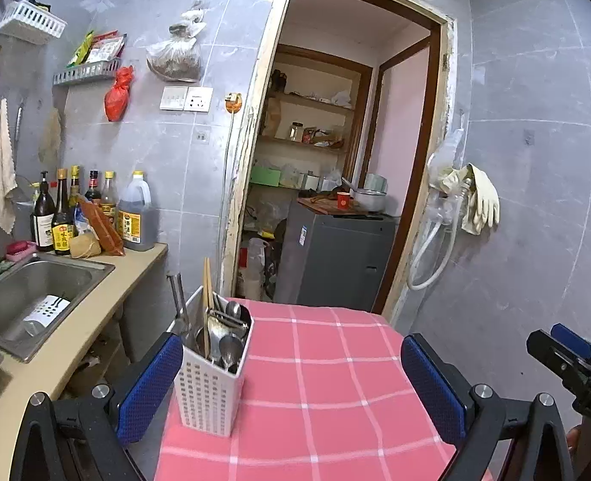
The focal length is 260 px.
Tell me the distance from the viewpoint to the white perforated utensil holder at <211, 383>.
Around 9.2 in
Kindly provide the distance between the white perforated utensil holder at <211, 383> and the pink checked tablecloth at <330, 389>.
Around 9.5 in
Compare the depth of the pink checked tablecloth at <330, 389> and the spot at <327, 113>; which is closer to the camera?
The pink checked tablecloth at <330, 389>
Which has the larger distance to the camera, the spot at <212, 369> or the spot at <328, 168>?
The spot at <328, 168>
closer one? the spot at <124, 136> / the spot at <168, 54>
The spot at <168, 54>
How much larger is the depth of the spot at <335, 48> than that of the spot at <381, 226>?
Around 15.1 in
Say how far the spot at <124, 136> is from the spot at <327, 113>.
Around 70.3 in
